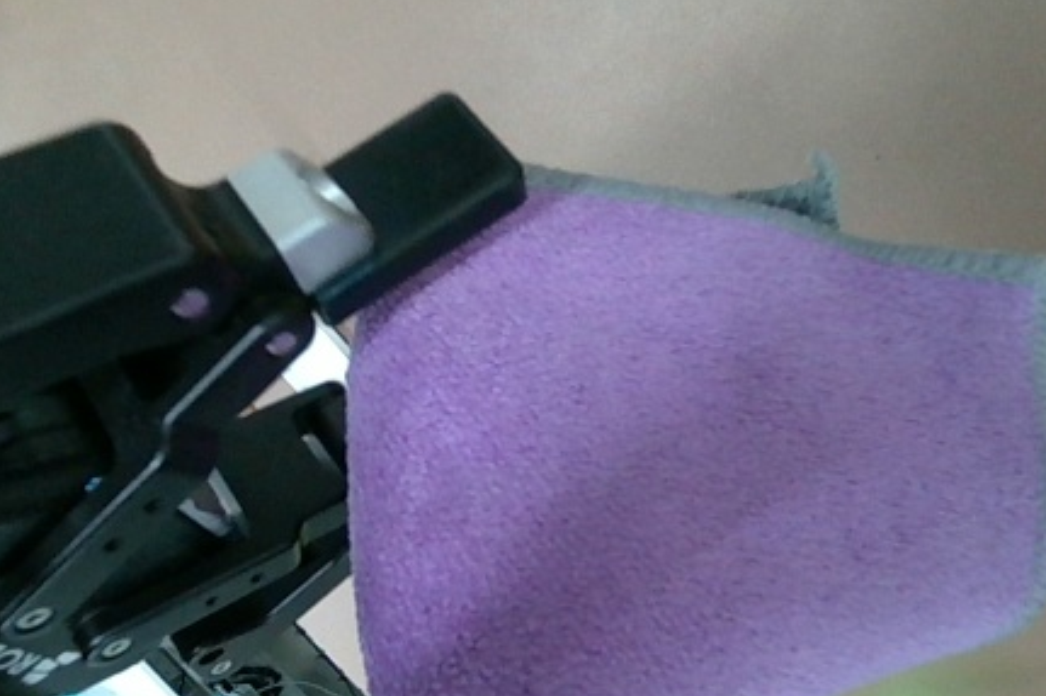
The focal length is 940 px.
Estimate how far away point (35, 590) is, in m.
0.150
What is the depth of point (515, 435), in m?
0.142
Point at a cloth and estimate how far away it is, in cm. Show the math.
Location: (688, 525)
Opposite edges: (349, 450), (1024, 621)
Apparent size = √((1024 - 349)² + (621 - 450)²) = 696 px
True size ≈ 10.5 cm
Depth = focal length × true size / apparent size = 940 × 10.5 / 696 = 14.2 cm
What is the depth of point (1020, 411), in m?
0.141
